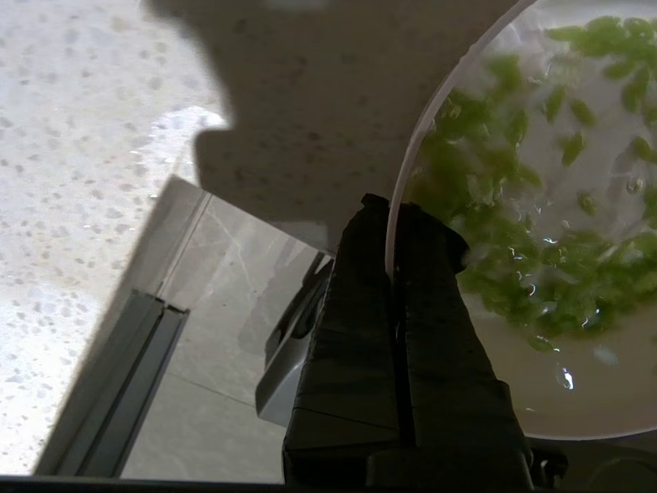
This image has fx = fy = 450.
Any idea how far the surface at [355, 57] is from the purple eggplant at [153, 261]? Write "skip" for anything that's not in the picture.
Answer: skip
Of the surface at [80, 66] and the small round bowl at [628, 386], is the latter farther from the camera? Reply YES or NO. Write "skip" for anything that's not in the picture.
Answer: YES
